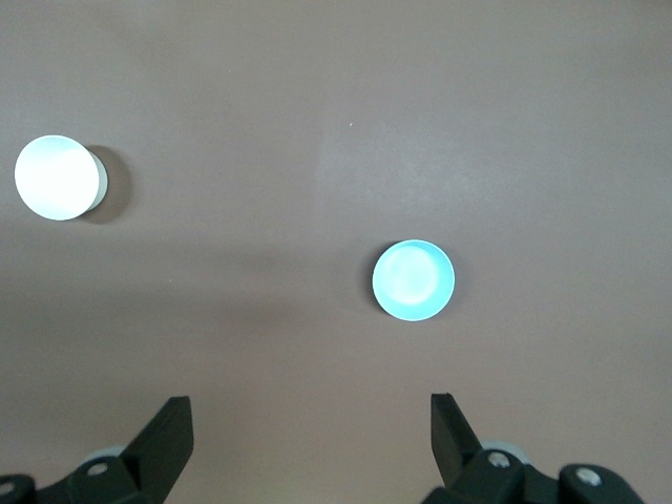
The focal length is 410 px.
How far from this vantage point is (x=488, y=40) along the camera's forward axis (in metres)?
0.59

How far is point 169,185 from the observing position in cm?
62.2

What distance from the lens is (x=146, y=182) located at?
62.3 centimetres

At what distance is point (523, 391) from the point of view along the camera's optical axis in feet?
2.13

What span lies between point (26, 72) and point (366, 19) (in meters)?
0.52

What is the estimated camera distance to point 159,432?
0.12m

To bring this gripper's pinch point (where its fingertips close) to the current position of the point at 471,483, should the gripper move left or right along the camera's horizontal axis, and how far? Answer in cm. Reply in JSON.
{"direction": "right", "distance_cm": 4.2}

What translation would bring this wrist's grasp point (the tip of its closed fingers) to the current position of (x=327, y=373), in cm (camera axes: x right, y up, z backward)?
(-0.8, -13.2, -48.8)

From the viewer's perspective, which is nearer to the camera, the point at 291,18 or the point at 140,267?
the point at 291,18

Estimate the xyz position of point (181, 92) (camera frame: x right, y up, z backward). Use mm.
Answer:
(-237, 242, -607)

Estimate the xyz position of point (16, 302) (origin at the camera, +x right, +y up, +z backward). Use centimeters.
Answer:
(-51.8, -7.9, -64.6)

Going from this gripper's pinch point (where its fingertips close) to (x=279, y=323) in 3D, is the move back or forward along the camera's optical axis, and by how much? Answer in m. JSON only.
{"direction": "forward", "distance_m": 0.480}

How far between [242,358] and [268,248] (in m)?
0.18

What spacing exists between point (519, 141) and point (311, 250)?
0.35 m

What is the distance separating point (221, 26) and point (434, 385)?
64.1 cm

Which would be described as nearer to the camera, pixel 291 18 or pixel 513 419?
pixel 291 18

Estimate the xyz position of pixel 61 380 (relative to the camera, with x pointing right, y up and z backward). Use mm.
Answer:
(-454, -208, -658)

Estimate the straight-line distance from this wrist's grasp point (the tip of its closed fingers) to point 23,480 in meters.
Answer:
0.09

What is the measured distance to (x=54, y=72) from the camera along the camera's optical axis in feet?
1.99

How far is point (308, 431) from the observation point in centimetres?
66.3

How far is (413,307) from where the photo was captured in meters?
0.62

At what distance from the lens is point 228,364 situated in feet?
2.14

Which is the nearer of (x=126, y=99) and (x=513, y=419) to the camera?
(x=126, y=99)

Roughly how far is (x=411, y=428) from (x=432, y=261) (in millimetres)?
278

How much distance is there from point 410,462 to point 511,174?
0.49 meters
